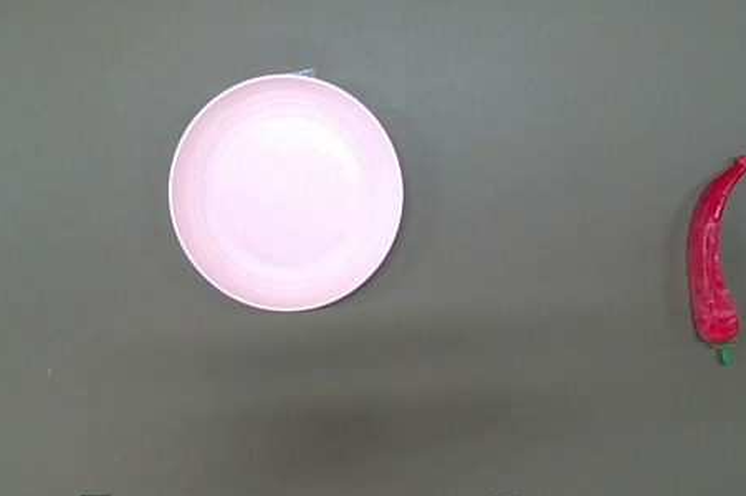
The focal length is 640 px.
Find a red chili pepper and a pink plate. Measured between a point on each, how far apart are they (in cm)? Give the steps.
Red chili pepper: at (715, 316), depth ≈ 53.8 cm
Pink plate: at (285, 172), depth ≈ 55.6 cm
Gap across the image ≈ 38.5 cm
Depth gap = 55.6 − 53.8 = 1.8 cm
Total distance = √(gap across the image² + depth gap²) = √(38.5² + 1.8²) = 38.5 cm
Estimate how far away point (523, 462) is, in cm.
57.9
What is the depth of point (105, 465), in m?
0.60
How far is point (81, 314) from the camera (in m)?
0.58
